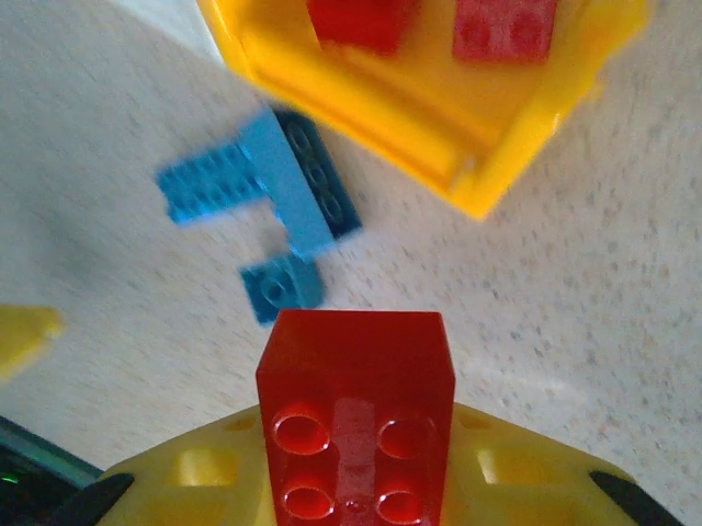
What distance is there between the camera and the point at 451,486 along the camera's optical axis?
62 mm

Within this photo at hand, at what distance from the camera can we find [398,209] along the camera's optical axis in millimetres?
196

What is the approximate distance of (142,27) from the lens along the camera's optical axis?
22.3 cm

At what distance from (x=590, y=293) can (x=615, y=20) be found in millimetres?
112

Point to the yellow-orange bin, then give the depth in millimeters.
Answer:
(460, 164), 138 millimeters

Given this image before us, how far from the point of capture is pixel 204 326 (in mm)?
269

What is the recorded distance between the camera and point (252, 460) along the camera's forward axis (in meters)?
0.069

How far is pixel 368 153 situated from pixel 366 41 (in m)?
0.049

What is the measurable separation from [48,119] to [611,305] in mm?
333

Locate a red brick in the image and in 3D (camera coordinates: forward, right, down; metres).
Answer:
[355, 416], at (0.067, 0.001, 0.023)

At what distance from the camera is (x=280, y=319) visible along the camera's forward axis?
0.255 ft

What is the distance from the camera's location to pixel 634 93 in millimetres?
149

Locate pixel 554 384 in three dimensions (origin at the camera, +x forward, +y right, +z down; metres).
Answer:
(0.191, 0.090, 0.052)

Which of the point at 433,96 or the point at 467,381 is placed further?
the point at 467,381

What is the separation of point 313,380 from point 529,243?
0.460ft

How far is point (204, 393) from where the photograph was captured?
0.943ft

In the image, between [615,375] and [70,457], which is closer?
[615,375]

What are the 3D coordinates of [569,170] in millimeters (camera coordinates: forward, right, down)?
(164, 84, -37)

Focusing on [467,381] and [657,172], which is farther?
[467,381]
